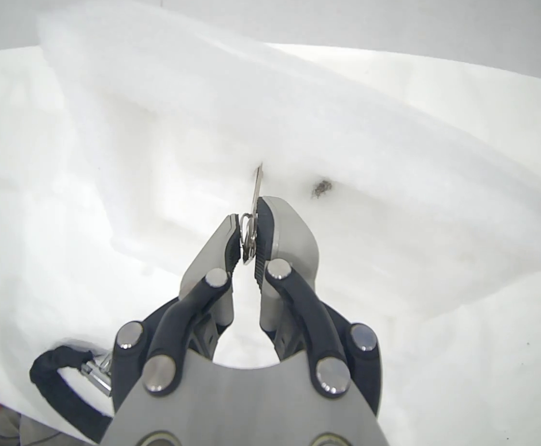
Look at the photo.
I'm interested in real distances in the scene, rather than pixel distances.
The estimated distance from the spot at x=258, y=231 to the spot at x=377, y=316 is 6.9 inches.
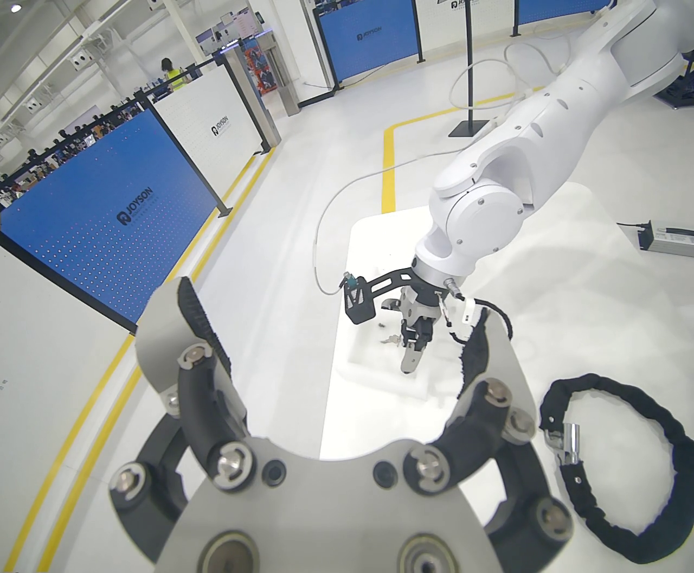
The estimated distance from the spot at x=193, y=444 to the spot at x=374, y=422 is 16.8 inches.
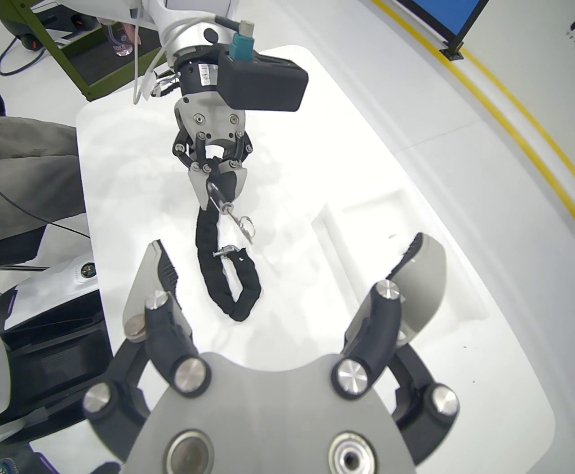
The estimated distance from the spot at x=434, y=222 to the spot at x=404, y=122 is 51.3 inches.
